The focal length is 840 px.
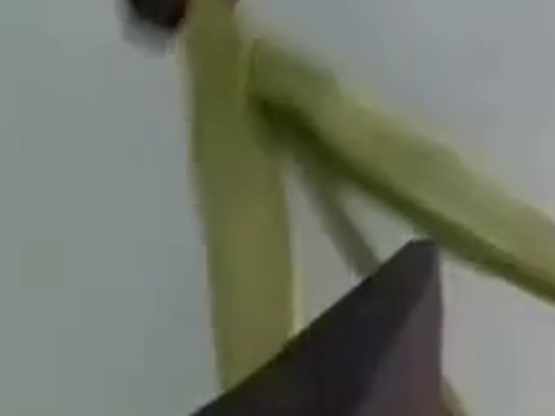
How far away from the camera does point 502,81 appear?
0.39 m

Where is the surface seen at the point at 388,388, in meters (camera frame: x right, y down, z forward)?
(0.009, 0.015, 0.071)

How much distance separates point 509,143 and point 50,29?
20.5 cm

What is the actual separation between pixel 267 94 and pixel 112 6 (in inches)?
10.28

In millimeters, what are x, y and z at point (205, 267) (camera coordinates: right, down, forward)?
(-26, 23, 359)

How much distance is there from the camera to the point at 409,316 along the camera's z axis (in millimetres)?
81

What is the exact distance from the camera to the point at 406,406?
78mm

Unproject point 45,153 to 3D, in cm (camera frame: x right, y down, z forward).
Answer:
(-8.7, -2.2, 35.9)

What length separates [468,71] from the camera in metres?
0.39

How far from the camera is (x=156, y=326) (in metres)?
0.35

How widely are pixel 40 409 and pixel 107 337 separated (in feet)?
0.11

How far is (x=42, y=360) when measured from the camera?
0.34 m

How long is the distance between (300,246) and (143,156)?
2.90 inches

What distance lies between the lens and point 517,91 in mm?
395

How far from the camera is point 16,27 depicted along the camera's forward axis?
366 millimetres

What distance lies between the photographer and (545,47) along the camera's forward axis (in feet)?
1.32

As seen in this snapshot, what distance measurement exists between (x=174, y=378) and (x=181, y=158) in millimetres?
87
